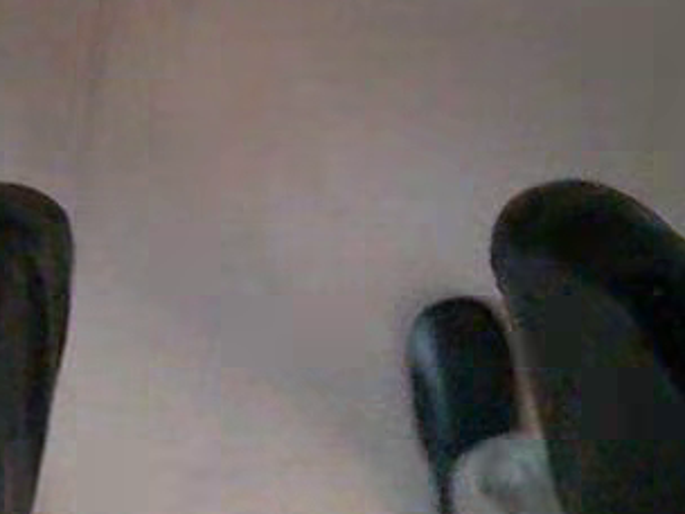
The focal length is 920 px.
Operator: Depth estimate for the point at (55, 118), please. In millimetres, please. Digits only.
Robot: 599
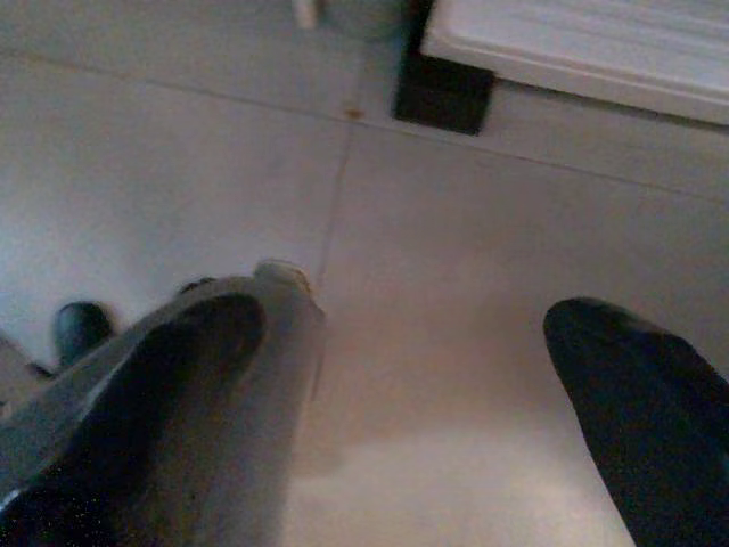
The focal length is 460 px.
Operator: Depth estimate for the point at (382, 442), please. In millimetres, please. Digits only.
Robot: 566
